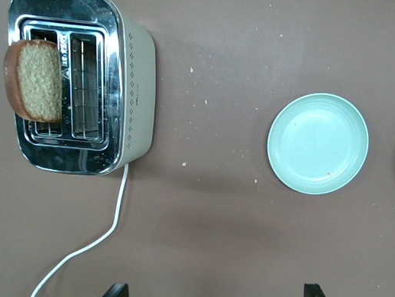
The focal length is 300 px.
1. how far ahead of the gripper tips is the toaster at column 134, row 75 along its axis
0.295 metres
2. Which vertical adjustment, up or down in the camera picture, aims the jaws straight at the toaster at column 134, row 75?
Up
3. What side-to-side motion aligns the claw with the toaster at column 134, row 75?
0.142 metres to the left
